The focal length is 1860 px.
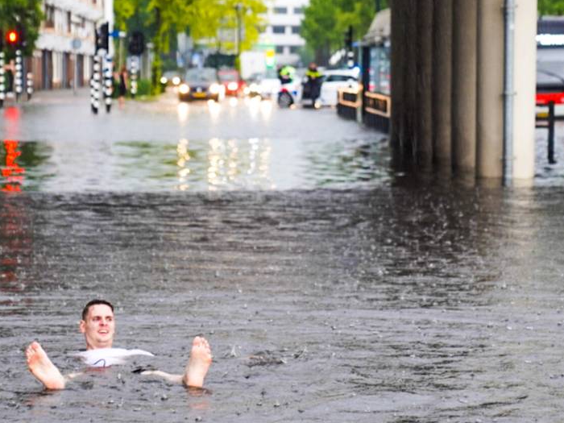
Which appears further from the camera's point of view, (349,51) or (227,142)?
(349,51)

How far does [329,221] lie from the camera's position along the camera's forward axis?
17935 millimetres

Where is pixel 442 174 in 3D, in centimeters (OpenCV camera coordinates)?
(224, -52, 2588)

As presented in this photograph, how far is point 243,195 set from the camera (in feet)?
71.4

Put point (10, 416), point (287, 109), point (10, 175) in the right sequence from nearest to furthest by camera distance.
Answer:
point (10, 416) → point (10, 175) → point (287, 109)

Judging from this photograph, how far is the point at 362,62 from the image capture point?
158 ft

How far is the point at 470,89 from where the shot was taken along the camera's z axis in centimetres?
2575

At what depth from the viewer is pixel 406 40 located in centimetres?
3299

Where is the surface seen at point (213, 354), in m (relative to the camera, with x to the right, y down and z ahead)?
(-0.35, 0.73, 9.44)

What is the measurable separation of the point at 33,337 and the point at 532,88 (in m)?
15.0

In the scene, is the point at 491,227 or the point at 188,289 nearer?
the point at 188,289

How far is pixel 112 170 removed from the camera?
1049 inches

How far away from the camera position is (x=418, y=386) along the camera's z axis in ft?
27.8

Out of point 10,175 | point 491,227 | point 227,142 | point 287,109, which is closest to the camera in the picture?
point 491,227

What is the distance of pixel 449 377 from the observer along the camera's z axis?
8.72 metres

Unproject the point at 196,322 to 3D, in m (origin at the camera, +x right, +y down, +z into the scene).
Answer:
(-0.49, 0.64, 10.77)

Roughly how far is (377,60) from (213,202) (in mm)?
22168

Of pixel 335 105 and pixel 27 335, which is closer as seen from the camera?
pixel 27 335

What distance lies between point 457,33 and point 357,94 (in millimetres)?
26061

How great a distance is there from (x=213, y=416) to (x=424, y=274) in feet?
19.1

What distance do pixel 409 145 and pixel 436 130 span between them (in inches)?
157

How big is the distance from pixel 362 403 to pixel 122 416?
42.0 inches

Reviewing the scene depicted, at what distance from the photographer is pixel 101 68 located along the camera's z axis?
227 ft
